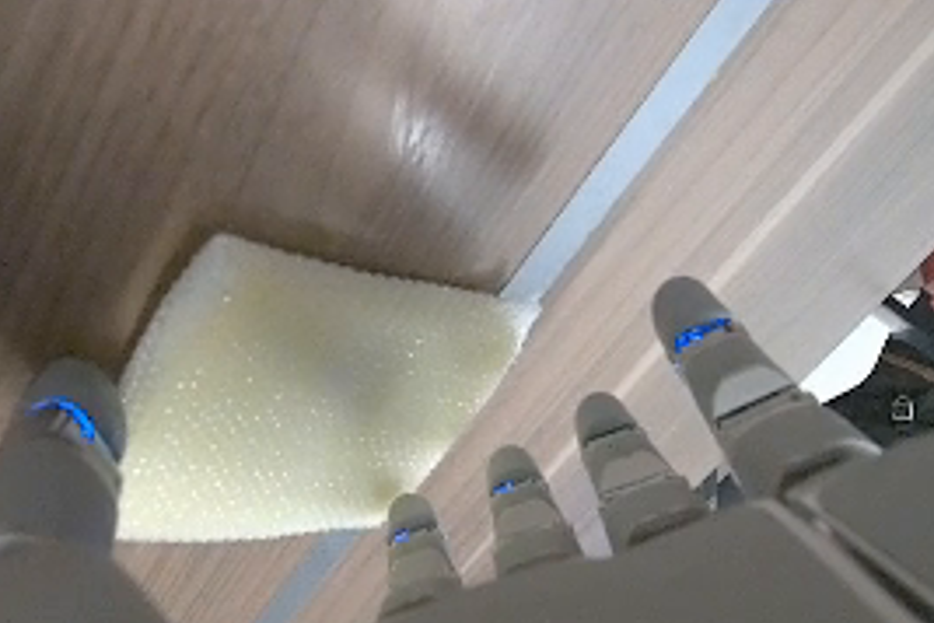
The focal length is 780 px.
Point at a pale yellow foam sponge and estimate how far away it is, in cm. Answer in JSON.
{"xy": [309, 379], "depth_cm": 16.9}
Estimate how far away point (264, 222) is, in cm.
15.3
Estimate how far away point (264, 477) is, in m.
0.179
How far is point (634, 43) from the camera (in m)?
0.173
